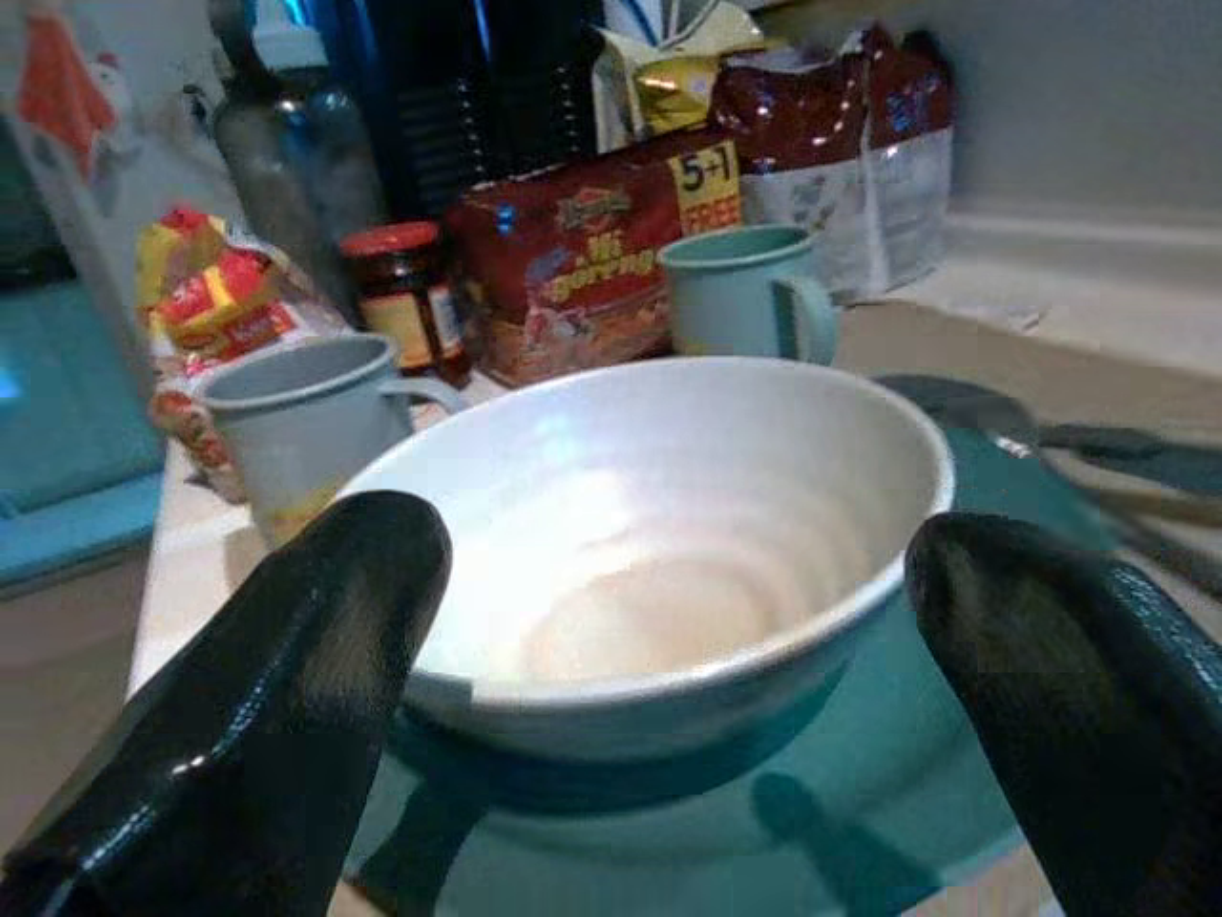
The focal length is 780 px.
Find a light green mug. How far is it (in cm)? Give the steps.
Position in the image: (749, 297)
Endpoints: (671, 305), (825, 291)
Apparent span = √((825 − 671)² + (305 − 291)²) = 155 px
Physical span ≈ 7.4 cm
Depth = focal length × physical span / apparent span = 780 × 7.4 / 155 = 37.2 cm
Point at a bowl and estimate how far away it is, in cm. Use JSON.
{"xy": [680, 533], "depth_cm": 24.8}
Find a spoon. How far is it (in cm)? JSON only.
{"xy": [957, 402], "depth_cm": 35.9}
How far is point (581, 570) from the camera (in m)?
0.25
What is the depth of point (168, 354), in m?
0.37
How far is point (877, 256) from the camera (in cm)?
51.8
